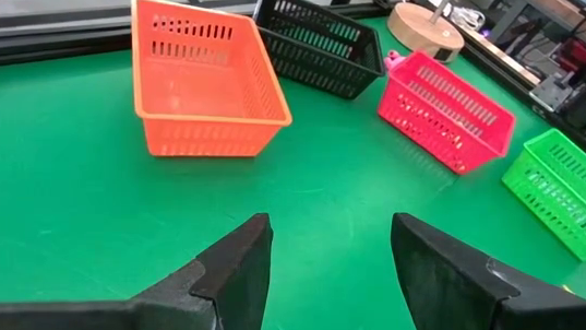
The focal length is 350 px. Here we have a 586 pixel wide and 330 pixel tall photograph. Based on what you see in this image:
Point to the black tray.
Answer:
(315, 40)

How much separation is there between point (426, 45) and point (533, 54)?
266.2cm

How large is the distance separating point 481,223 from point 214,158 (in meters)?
0.295

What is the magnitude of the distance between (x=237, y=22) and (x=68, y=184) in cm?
21.6

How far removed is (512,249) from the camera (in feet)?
1.229

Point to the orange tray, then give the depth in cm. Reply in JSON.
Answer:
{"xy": [206, 77], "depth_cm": 36.9}

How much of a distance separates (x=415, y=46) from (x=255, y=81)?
36.2 centimetres

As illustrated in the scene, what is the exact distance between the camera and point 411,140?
17.21 inches

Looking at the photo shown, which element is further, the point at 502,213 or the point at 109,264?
the point at 502,213

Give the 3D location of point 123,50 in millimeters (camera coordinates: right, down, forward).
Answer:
(-169, -114, 356)

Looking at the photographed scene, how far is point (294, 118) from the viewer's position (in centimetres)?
38.5

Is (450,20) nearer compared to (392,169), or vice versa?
(392,169)

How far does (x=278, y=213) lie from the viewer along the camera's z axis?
0.983ft

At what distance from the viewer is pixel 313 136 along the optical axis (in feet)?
1.241

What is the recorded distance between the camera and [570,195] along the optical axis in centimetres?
38.6

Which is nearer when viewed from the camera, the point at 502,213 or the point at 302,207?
the point at 302,207

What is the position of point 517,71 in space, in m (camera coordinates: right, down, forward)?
(0.440, -0.182, 0.681)

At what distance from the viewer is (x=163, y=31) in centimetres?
34.2

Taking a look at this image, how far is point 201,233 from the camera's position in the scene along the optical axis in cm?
26.4
